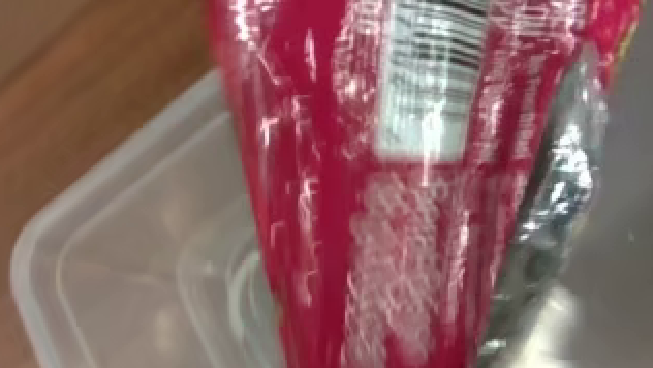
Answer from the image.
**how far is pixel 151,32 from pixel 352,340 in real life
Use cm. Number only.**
31.2

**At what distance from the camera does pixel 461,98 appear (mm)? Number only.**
76

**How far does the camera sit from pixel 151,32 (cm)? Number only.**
35.8

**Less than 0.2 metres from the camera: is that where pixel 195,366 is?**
no

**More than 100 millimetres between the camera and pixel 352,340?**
no

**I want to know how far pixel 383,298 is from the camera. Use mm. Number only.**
75

